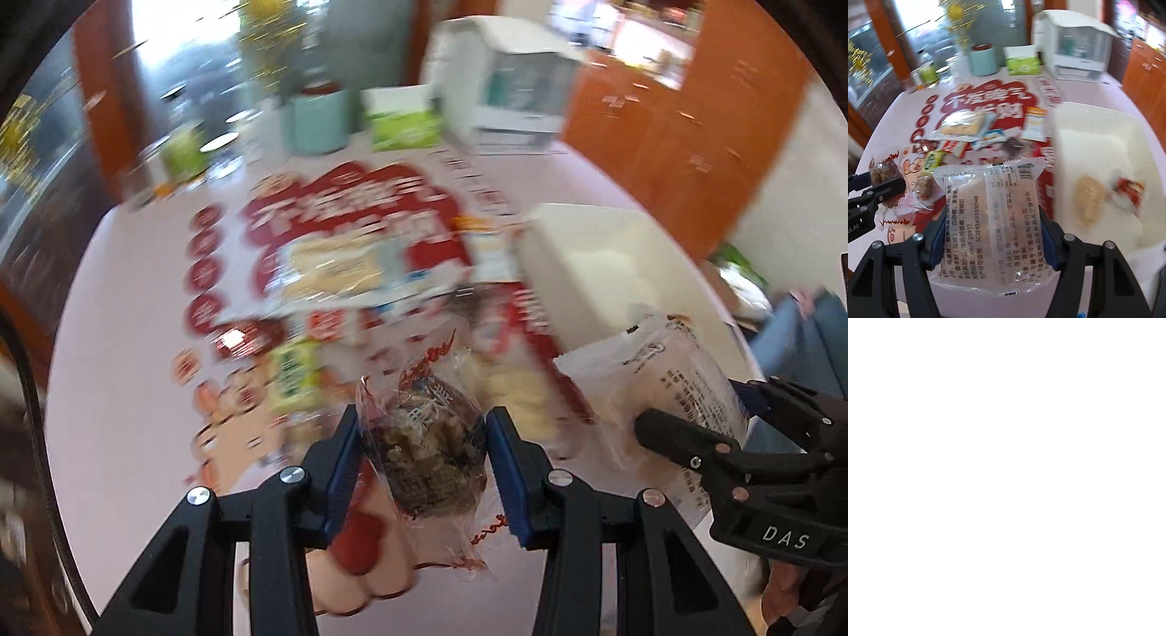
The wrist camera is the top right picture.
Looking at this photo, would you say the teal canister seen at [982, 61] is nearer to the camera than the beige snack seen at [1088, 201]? Nope
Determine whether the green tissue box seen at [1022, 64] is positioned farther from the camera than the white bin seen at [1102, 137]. Yep
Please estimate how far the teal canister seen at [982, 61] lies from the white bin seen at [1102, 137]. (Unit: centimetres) ~50.6 cm
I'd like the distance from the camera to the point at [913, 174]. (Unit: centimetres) ~32.2 cm
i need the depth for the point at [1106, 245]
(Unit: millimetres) ~64 mm
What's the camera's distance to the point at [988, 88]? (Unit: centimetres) ~50.1 cm
